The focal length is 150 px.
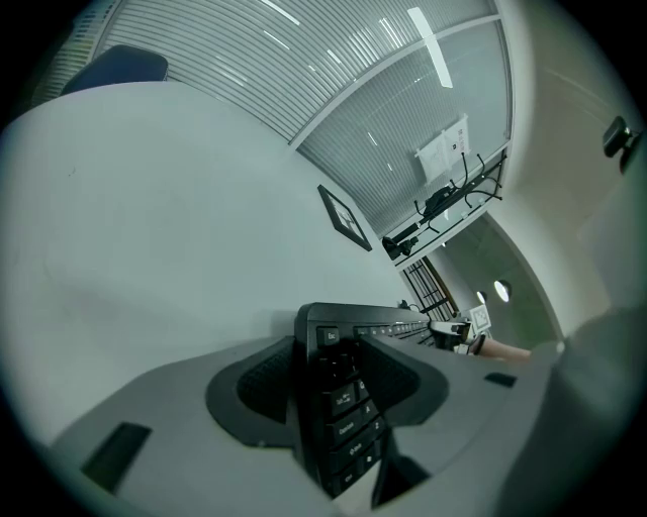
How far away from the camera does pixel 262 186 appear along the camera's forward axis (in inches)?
8.29

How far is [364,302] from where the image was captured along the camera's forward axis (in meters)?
0.232

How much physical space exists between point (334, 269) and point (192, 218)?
179 mm

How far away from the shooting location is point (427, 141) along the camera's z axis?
0.682 meters

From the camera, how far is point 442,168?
0.837 metres

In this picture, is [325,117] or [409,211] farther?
[409,211]

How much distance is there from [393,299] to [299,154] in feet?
2.186

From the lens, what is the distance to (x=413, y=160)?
0.783m

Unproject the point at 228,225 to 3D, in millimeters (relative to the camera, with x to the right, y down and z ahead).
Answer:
(-87, -30, 126)

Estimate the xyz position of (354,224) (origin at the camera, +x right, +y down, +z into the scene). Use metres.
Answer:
(0.095, -0.103, 0.456)

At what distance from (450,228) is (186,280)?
242.6cm

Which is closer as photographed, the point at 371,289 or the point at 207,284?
the point at 207,284

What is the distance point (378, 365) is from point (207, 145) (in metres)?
0.323

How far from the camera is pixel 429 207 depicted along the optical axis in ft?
2.711

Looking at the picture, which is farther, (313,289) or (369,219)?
(369,219)

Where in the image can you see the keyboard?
(346, 409)

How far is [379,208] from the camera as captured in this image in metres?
1.072

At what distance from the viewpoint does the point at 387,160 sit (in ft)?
2.500
